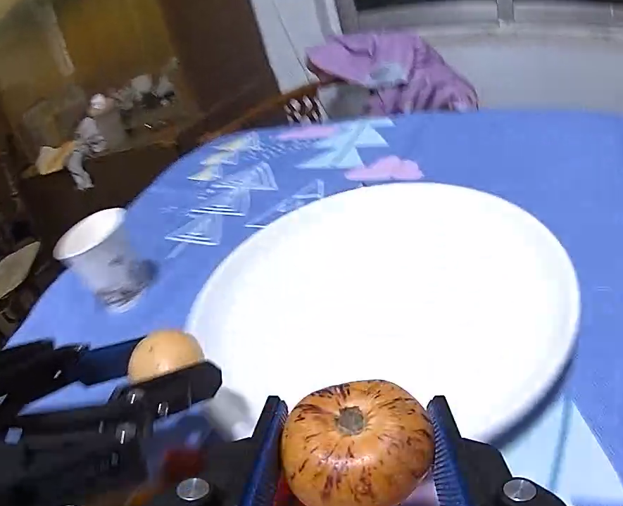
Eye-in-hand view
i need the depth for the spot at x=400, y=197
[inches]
14
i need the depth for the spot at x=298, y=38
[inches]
54
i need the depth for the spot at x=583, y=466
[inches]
7
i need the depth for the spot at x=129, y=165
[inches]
48
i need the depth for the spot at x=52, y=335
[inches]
16
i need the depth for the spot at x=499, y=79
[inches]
46
